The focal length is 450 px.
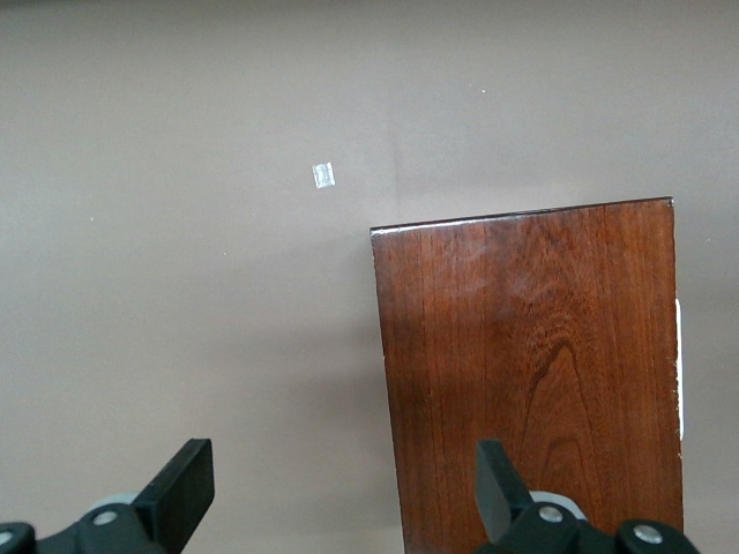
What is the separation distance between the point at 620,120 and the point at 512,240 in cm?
32.4

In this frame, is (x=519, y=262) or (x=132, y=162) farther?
(x=132, y=162)

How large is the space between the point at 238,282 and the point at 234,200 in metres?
0.11

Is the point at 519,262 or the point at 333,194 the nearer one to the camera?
the point at 519,262

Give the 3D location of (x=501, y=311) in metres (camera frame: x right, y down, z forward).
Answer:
(0.110, 0.025, 0.384)

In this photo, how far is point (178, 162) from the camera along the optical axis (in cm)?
58.2

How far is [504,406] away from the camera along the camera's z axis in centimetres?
39.4

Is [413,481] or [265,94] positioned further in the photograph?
[265,94]

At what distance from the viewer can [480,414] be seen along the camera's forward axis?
0.40 meters

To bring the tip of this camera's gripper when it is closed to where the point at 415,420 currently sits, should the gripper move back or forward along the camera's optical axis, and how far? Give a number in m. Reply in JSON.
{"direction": "forward", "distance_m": 0.232}

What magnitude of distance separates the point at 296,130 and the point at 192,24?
186mm

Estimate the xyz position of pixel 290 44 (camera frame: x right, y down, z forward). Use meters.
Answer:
(-0.105, -0.302, 0.564)

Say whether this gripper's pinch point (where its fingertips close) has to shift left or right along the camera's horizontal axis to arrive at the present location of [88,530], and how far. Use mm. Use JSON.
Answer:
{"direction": "left", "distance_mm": 54}

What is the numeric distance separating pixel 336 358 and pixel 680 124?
1.770 ft

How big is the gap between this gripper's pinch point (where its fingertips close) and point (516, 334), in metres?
0.26

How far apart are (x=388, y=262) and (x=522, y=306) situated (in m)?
0.12

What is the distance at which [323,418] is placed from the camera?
2.021 feet

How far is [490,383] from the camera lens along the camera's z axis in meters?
0.39

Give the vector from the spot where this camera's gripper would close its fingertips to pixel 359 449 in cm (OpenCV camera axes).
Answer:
(-0.8, 17.0, 45.6)

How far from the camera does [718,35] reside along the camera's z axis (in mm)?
555

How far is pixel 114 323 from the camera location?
0.61 metres

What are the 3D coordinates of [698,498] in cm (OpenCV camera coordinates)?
(45.3, 30.1, 61.9)

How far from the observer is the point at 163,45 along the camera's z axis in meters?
0.57

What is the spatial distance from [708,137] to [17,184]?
35.53 inches

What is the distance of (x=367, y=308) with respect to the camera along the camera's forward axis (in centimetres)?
59.9
